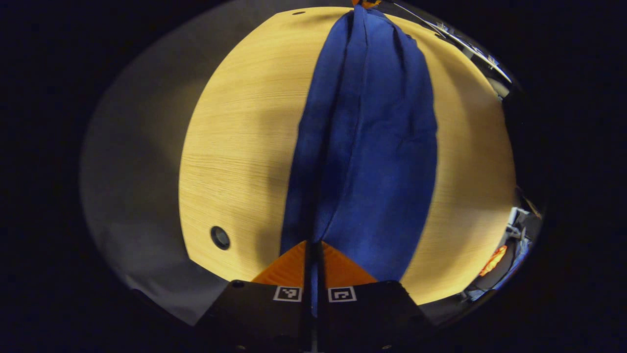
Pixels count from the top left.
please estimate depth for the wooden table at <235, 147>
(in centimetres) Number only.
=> 23.9
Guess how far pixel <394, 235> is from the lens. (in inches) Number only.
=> 6.6
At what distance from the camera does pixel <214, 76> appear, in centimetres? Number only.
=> 26.0
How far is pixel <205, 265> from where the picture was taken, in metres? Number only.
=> 0.273
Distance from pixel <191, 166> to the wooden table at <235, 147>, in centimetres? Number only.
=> 14.2
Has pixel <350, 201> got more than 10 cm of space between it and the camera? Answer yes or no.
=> yes
